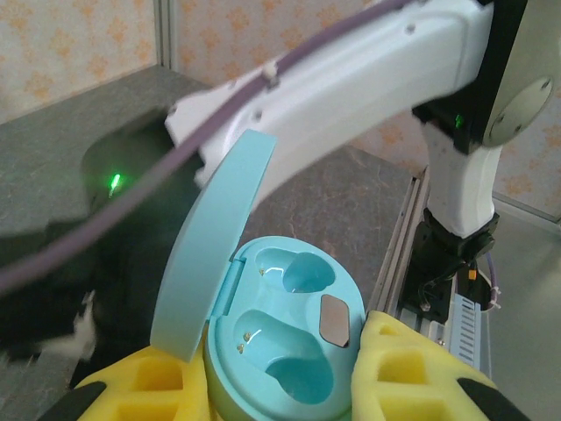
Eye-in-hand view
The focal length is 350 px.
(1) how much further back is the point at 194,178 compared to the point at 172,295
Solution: about 107 millimetres
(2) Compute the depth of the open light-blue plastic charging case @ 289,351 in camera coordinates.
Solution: about 83 millimetres
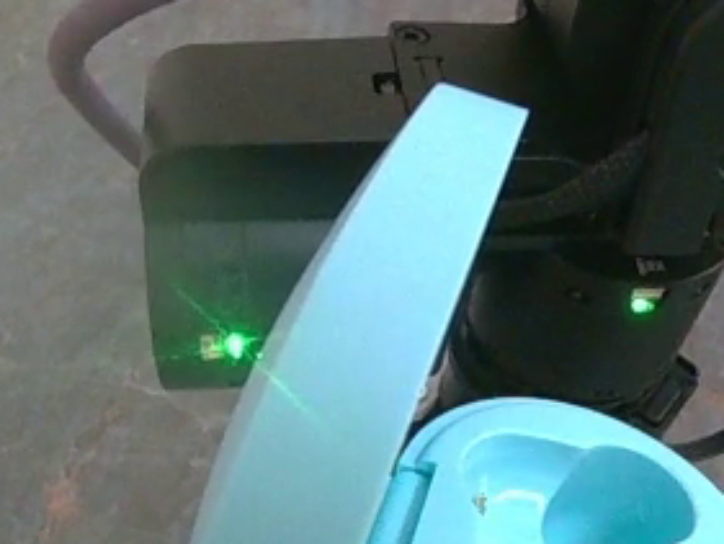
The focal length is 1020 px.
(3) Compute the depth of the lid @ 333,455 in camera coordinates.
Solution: about 64 millimetres
